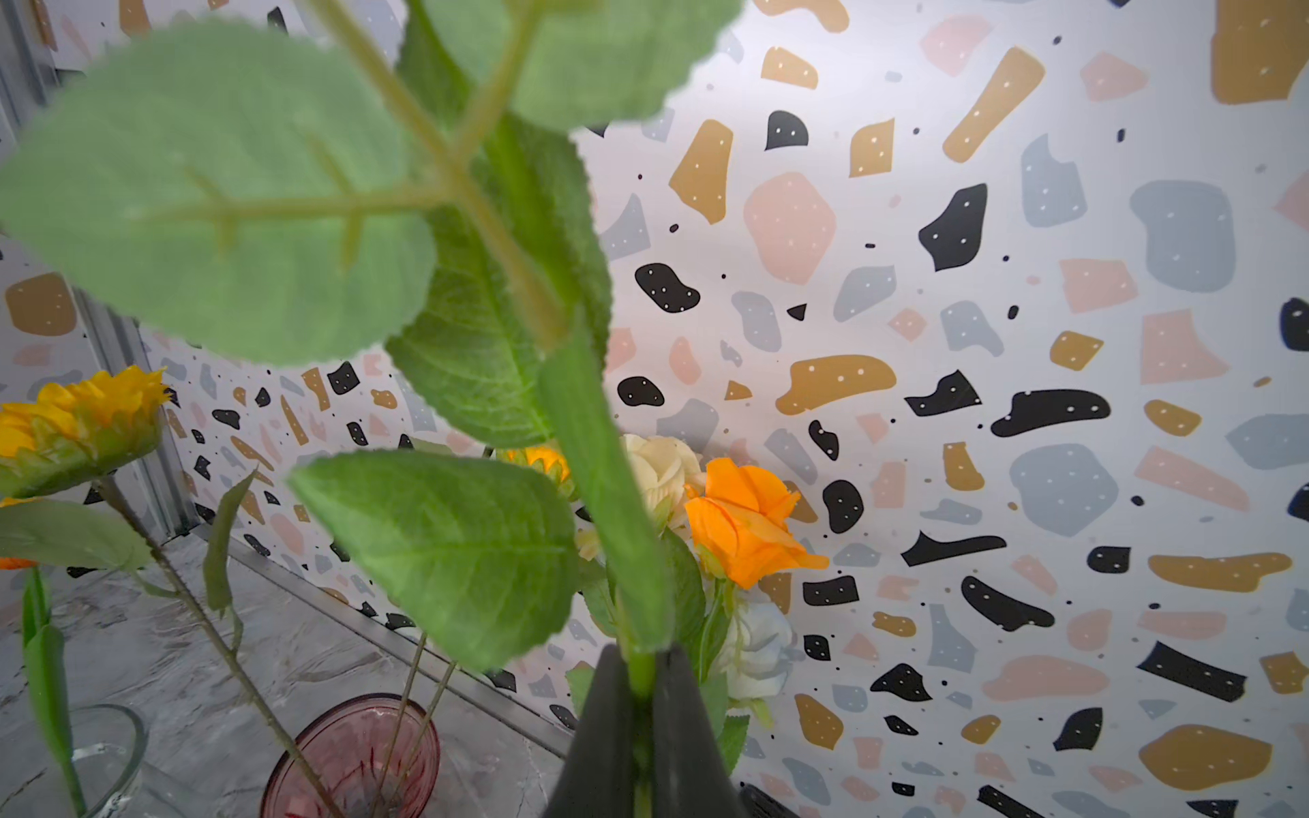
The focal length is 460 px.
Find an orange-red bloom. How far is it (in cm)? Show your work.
Position in the image: (738, 515)
Opposite edges: (700, 545), (797, 501)
Span in the image = √((797 - 700)² + (545 - 501)²) = 107 px
Physical span ≈ 5.6 cm
Distance from the camera = focal length × physical span / span in the image = 460 × 5.6 / 107 = 24.1 cm
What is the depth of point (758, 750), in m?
0.470
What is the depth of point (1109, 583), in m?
0.301
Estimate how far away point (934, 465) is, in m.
0.314
